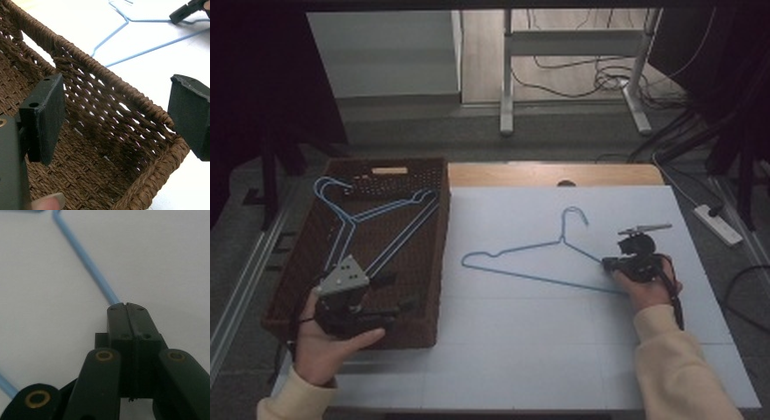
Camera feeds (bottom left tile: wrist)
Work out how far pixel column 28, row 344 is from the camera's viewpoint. Around 0.119 meters
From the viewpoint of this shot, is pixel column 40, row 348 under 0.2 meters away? Yes
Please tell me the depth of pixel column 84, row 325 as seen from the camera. Around 0.118 meters
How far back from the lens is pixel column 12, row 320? Around 0.125 meters
